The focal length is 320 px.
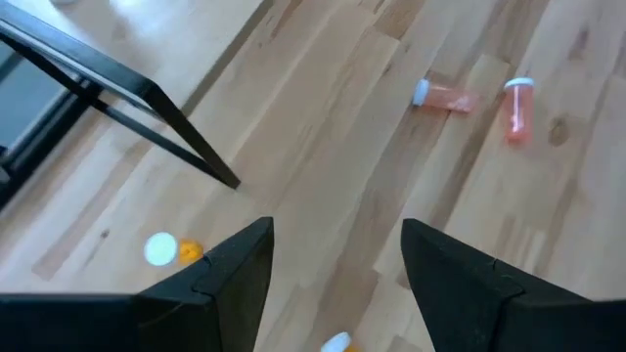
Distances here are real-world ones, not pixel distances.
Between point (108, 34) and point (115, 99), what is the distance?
0.18 meters

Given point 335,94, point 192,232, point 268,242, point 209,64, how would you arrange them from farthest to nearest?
point 335,94 → point 192,232 → point 209,64 → point 268,242

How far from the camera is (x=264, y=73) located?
36.5cm

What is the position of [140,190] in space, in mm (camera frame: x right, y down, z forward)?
(-183, 12, 331)

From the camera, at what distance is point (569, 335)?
0.05 meters

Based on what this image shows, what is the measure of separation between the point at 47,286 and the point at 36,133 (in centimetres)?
16.2

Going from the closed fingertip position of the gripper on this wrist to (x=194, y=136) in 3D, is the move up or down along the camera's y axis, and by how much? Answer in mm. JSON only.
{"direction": "up", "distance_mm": 47}

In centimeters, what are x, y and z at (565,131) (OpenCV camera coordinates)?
(26.7, -5.0, 33.3)

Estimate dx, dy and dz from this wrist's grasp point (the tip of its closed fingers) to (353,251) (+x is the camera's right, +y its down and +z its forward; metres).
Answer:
(0.027, 0.052, 0.197)

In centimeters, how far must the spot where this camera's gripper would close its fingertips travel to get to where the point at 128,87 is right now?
13.2

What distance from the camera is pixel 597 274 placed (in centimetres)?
29.3

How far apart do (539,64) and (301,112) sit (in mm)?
276

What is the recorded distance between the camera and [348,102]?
0.35 m

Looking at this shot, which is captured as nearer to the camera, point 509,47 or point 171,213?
point 171,213

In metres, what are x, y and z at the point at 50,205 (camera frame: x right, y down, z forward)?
(-0.278, 0.028, 0.329)

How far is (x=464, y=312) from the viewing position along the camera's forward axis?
0.238ft

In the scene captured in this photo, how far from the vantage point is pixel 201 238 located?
315 mm

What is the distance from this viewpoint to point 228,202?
32.4cm

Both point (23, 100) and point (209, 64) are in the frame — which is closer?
point (209, 64)

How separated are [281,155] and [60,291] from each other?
25.3 cm

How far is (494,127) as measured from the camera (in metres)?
0.34

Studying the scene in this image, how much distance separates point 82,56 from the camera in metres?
0.16

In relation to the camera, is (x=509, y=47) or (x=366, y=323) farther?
(x=509, y=47)

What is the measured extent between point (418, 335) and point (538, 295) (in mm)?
260

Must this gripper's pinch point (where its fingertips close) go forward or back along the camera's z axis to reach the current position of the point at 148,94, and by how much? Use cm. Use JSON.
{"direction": "forward", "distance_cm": 4.9}

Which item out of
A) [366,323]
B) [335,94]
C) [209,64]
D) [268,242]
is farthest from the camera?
[335,94]

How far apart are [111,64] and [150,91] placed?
0.084 feet
